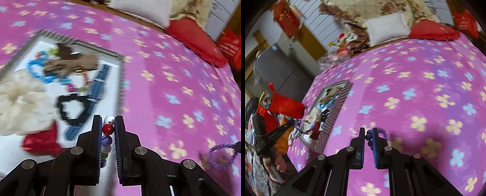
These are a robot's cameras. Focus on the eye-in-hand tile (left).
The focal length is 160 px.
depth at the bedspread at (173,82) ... 46.8 cm
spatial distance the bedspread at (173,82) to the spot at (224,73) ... 53.4 cm
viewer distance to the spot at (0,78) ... 21.8 cm
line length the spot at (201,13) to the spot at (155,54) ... 78.6 cm
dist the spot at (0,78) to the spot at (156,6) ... 94.1 cm
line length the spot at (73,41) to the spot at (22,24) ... 20.3 cm
